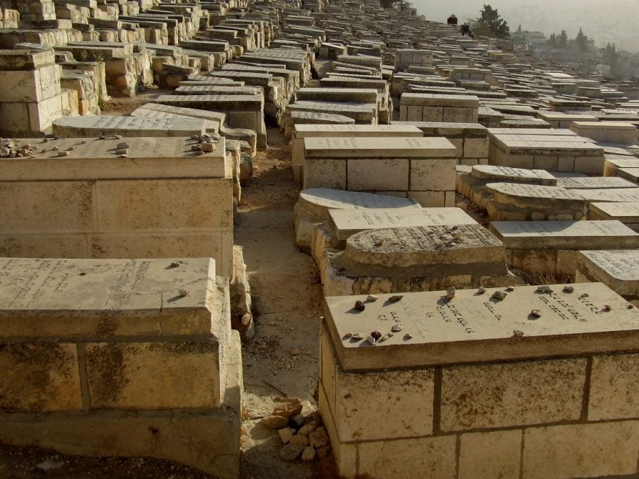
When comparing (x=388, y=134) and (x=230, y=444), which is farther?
(x=388, y=134)

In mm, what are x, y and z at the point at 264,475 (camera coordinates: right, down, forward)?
(-218, 929, 3037)

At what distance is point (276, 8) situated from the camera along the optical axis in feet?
93.0

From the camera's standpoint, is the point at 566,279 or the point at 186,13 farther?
the point at 186,13

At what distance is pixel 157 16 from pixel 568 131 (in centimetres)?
1122

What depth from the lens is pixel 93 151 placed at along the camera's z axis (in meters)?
4.41

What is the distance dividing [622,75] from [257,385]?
40283mm

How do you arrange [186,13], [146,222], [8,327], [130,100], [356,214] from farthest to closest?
[186,13], [130,100], [356,214], [146,222], [8,327]

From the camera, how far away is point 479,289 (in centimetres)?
330

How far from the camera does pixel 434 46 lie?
25.1m

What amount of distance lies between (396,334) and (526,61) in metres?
27.4

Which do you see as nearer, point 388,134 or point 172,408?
point 172,408

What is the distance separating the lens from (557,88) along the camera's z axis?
61.2ft

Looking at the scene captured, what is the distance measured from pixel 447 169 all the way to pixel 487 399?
156 inches

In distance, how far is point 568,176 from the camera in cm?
800

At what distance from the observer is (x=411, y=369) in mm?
2834

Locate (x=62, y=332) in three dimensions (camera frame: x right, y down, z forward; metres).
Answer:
(-0.91, 0.33, 2.76)

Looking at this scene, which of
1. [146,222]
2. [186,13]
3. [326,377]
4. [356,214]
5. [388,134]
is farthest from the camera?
[186,13]

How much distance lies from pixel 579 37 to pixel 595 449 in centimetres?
5764

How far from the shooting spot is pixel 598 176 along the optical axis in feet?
27.8

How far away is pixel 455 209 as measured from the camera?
566 centimetres

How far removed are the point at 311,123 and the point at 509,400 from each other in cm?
559

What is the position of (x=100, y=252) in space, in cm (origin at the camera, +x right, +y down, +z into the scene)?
(-125, 7, 444)
